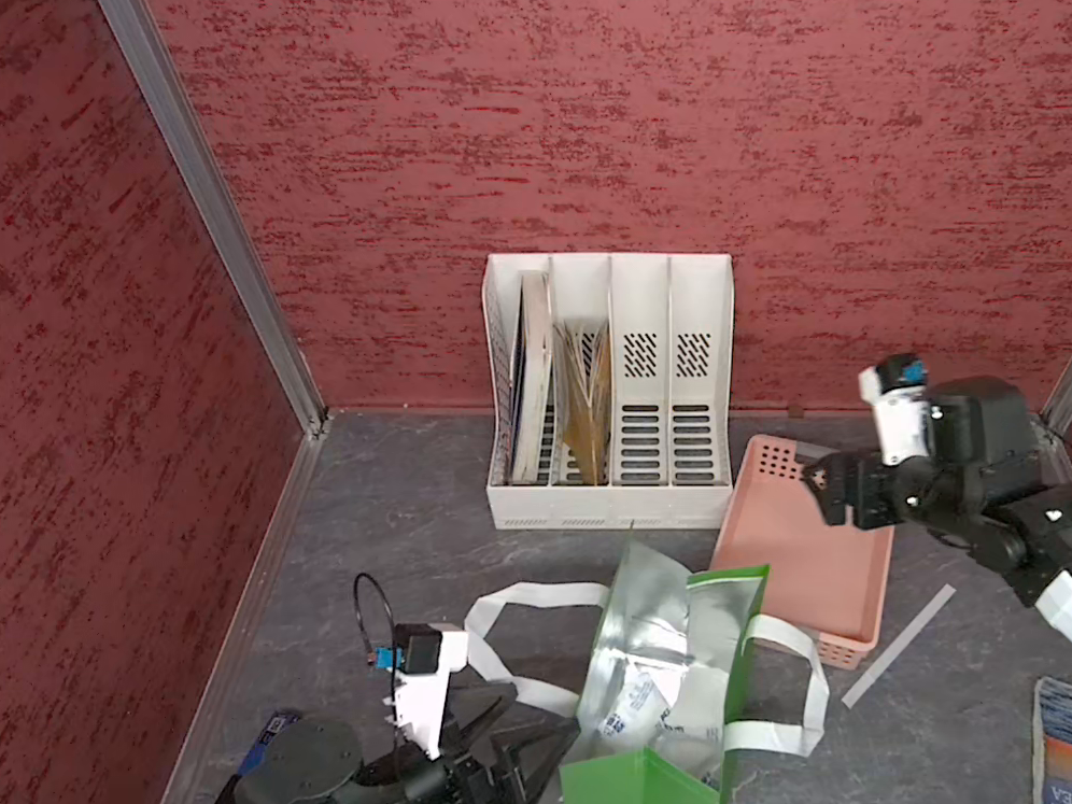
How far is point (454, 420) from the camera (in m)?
1.224
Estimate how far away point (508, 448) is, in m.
1.094
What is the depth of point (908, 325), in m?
1.144
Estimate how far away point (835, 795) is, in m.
0.866
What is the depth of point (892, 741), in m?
0.904
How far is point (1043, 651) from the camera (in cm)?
97.8
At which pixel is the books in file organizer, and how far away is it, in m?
(548, 358), 0.956 m
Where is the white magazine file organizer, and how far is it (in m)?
(615, 406), 1.221 m
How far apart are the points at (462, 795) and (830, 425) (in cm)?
85.2
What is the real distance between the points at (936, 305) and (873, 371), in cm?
50.1
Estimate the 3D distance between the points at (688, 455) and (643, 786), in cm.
58.7
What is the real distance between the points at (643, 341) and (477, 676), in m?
0.622
